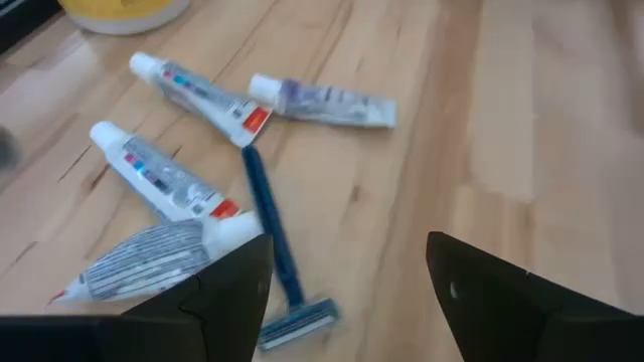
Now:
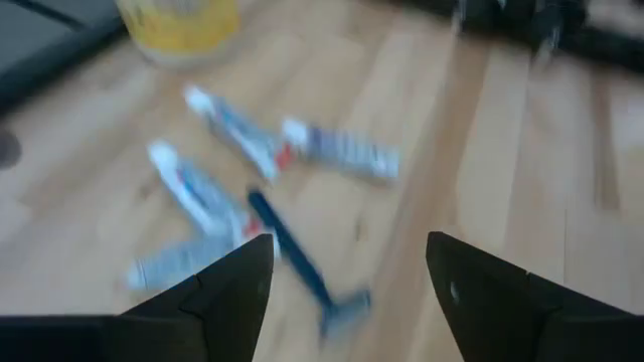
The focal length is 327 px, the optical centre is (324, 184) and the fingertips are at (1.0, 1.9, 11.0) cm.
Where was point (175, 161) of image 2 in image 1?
[124, 141]
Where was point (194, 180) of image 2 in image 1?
[150, 161]
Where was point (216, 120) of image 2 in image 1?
[171, 86]
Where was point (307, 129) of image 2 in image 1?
[281, 84]
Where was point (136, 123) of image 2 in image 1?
[75, 102]
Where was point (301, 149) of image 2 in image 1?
[276, 107]
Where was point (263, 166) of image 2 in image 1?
[232, 132]
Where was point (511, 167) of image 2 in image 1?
[528, 101]
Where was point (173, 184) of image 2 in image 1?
[124, 169]
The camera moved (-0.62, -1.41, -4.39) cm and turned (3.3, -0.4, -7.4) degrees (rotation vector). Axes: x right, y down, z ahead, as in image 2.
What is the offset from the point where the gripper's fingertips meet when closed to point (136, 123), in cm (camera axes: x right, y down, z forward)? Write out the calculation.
Match in image 1: (75, 102)
Lens distortion: small
Corrected for the turn = (75, 102) rotated by (-3.3, 0.4, 7.4) degrees = (93, 92)
Parallax in x = 93 − 136 = -43 px
Pixels from centre = 93 − 324 = -231 px
Depth = (focal length × move right − pixels from centre × move ahead) / parallax = (327 × (-0.62) − (-231) × (-4.39)) / (-43) = (-202.74 − 1014.09) / (-43) = -1216.83 / (-43) = 28.3 cm
Right of the camera ≈ -16.4 cm
Down from the camera ≈ -5.3 cm
Offset = (right, down, depth) − fingertips = (-16.4, -5.3, 28.3) − (1.0, 1.9, 11.0) = (-17.4, -7.2, 17.3) cm
Between the fingers? no
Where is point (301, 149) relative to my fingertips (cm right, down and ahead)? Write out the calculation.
Match in image 1: (276, 107)
Lens distortion: small
Corrected for the turn = (276, 107) rotated by (-3.3, 0.4, 7.4) degrees = (288, 121)
Parallax in y = 121 − 149 = -28 px
Pixels from centre = 121 − 184 = -63 px
Depth = (focal length × move down − pixels from centre × move ahead) / parallax = (327 × (-1.41) − (-63) × (-4.39)) / (-28) = (-461.07 − 276.57) / (-28) = -737.64 / (-28) = 26.3 cm
Right of the camera = (x − centre x) × depth / focal length = (301 − 324) × 26.3 / 327 = -1.8 cm
Down from the camera = (y − centre y) × depth / focal length = (149 − 184) × 26.3 / 327 = -2.8 cm
Offset = (right, down, depth) − fingertips = (-1.8, -2.8, 26.3) − (1.0, 1.9, 11.0) = (-2.8, -4.7, 15.3) cm
Between the fingers? no
